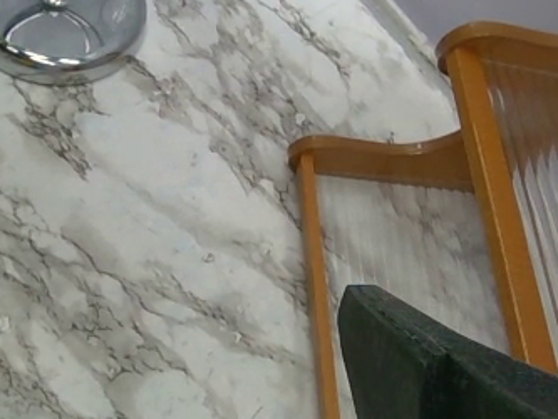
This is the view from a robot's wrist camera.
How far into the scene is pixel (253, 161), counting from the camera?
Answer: 20.1 inches
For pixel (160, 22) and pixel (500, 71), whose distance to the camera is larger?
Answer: pixel (160, 22)
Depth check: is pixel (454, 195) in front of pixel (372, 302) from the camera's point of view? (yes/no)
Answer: no
